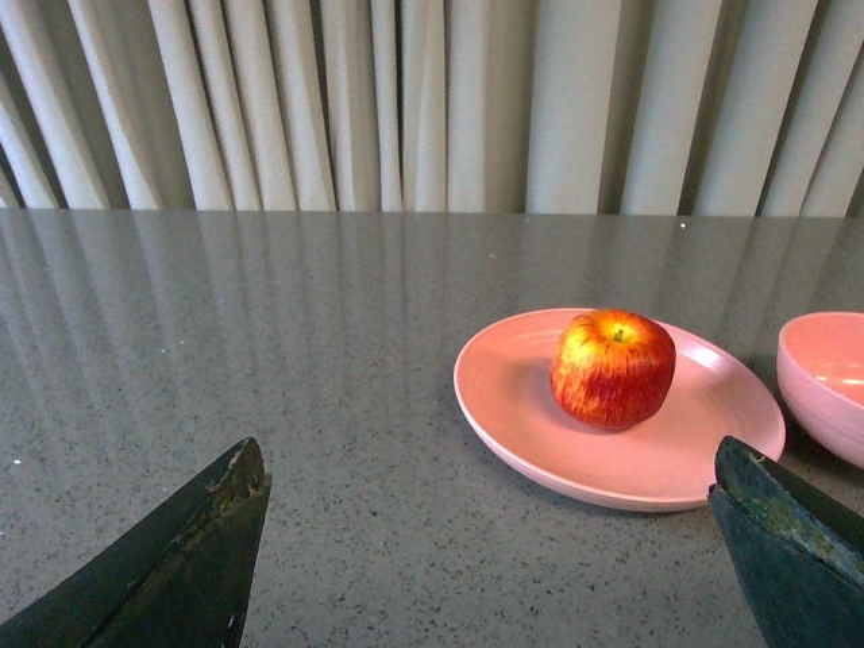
**Question:** Using the camera axes x right, y down, z forward, what are the x, y, z coordinates of the apple in metres?
**Answer:** [0.100, 0.016, 0.295]

